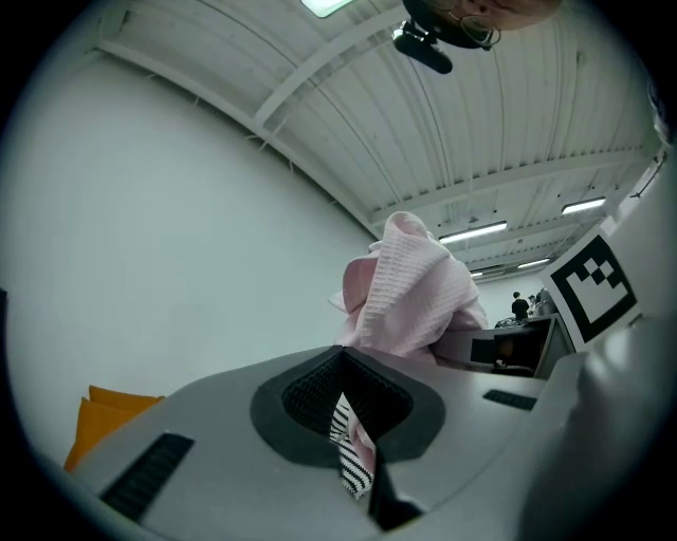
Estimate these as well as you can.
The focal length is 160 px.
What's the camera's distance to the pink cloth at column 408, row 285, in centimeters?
approximately 12.3 cm
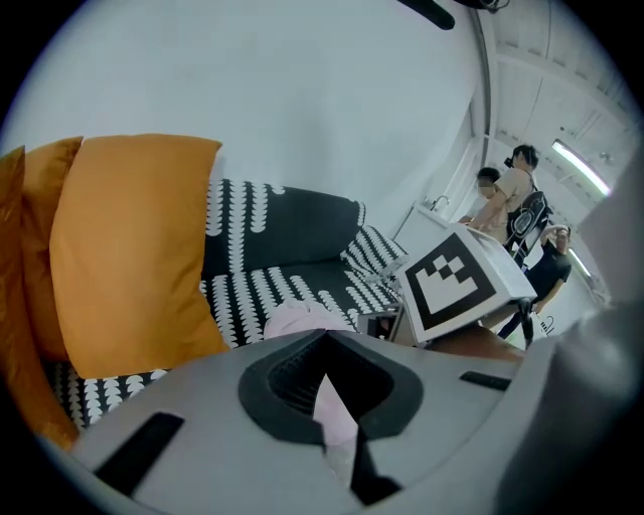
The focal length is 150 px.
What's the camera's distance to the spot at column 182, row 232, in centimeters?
approximately 21.5 cm
